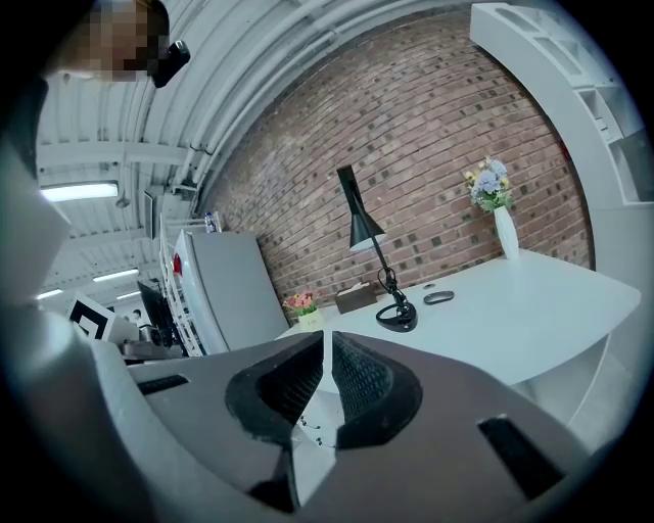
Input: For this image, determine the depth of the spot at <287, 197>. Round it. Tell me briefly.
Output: It's roughly 1.01 metres from the lens.
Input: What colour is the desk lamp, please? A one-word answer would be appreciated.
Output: Black
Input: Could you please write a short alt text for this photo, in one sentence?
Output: A fisheye view over a gripper shows a white desk with a black lamp and flowers against a brick wall.
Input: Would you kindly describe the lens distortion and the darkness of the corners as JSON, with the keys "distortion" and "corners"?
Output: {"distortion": "strong fisheye", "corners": "dark"}
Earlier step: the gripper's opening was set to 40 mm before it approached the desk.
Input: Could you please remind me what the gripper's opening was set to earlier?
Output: 40 mm
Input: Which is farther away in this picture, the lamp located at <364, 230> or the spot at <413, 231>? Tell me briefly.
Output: That's the spot at <413, 231>.
